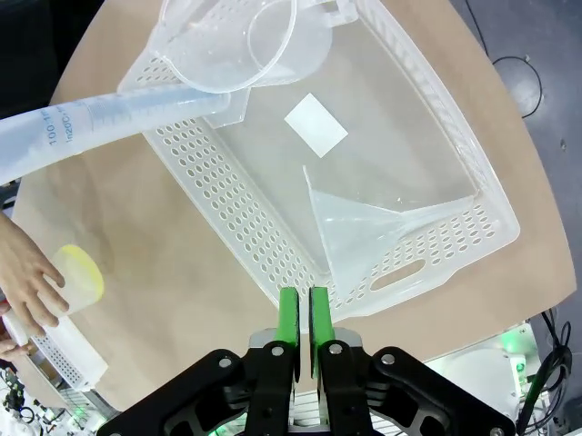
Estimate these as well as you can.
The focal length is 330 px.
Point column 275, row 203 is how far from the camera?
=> 340 millimeters.
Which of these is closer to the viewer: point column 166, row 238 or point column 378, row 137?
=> Point column 378, row 137.
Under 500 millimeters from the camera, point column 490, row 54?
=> No.
